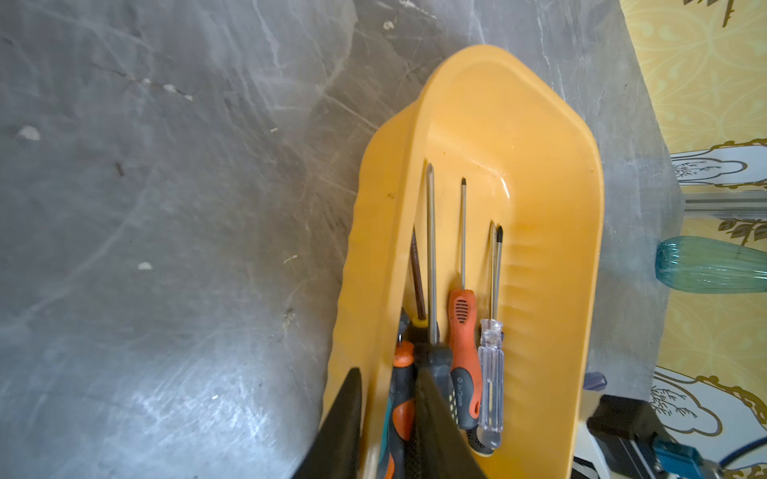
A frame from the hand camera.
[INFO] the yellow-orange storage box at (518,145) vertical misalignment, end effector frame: up: 5.5 centimeters
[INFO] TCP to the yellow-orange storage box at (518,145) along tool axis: 12.9 centimeters
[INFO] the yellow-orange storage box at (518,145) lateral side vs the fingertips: right
